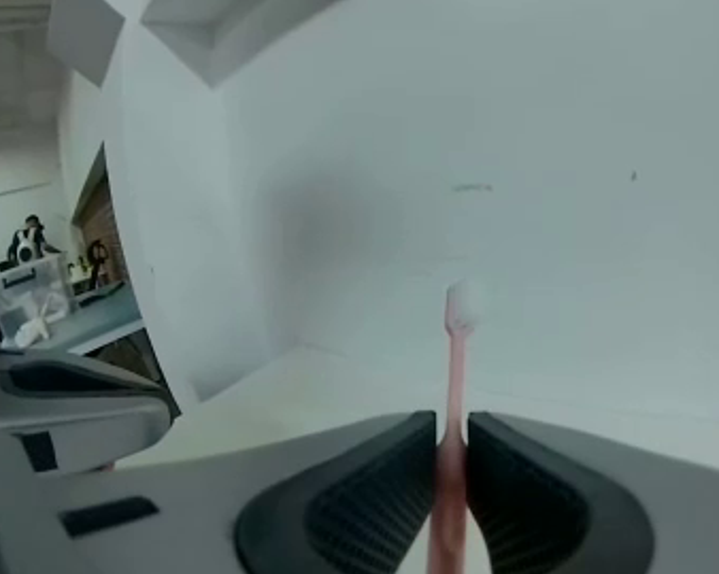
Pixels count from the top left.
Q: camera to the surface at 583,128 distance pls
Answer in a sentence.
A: Relative to the camera, the surface at 583,128 sits at a depth of 22.6 cm.
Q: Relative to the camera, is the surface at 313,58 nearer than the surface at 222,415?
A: Yes
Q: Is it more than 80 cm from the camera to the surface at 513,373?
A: No
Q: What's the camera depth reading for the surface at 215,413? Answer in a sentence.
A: Along the camera's viewing axis, the surface at 215,413 is 52.1 cm out.
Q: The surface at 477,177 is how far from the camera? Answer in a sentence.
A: From the lens, the surface at 477,177 is about 31.9 cm away.
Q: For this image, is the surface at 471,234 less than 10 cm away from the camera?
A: No
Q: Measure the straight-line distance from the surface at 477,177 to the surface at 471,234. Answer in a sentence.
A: The surface at 477,177 and the surface at 471,234 sit about 6.8 cm from each other.
